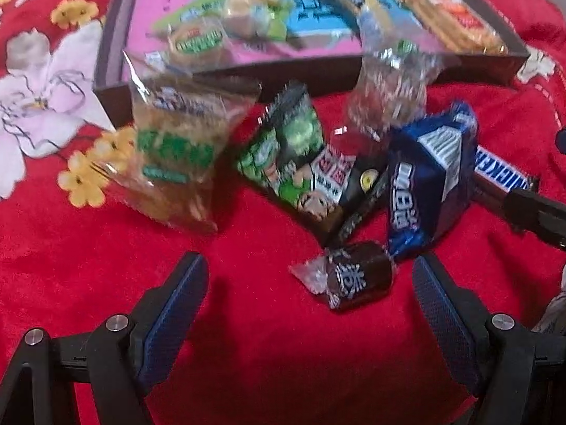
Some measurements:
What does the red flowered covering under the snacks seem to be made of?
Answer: Fabric
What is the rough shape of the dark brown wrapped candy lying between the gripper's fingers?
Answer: A short cylinder
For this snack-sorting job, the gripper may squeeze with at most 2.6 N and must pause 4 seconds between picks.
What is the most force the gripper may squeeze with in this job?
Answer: The gripper may squeeze with at most 2.6 N.
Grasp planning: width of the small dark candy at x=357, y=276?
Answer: Somewhere near 3.8 cm.
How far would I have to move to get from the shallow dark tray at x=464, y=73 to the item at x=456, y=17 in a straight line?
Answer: ~5.6 cm
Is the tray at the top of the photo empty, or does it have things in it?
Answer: The tray has several wrapped snacks in it.
